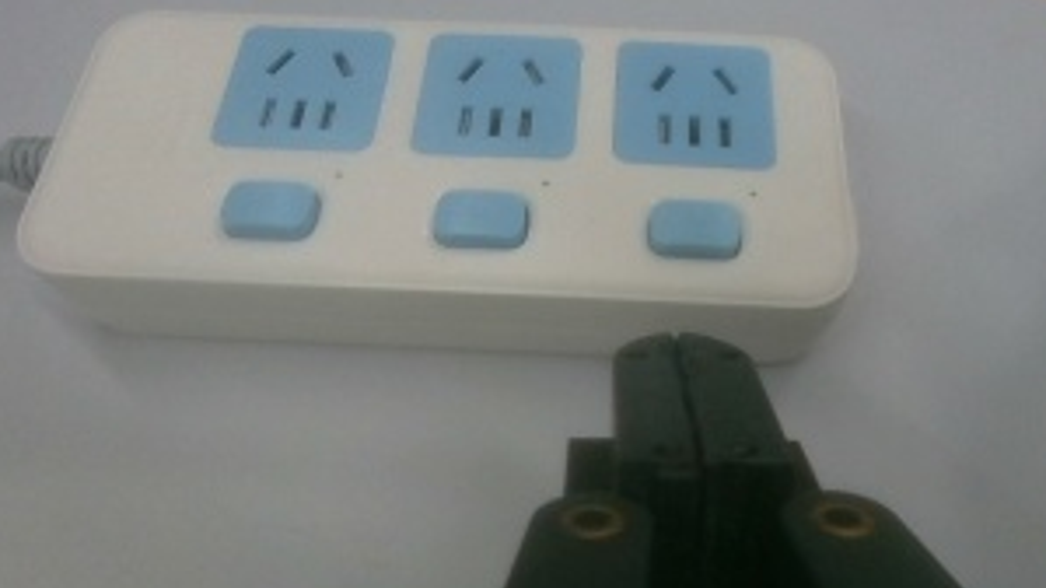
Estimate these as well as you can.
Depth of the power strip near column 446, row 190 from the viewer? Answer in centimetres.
15.4 centimetres
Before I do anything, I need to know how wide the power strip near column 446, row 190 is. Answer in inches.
2.9 inches
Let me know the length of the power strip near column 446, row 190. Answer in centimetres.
16.6 centimetres
